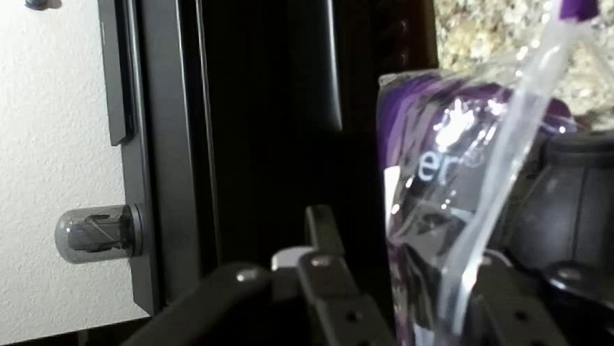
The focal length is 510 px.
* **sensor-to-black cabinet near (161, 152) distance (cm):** 106.4
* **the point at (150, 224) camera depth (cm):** 109.4
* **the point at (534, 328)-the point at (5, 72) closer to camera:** point at (534, 328)
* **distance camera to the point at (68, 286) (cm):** 119.1
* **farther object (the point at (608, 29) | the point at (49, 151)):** point at (49, 151)
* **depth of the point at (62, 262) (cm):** 118.6
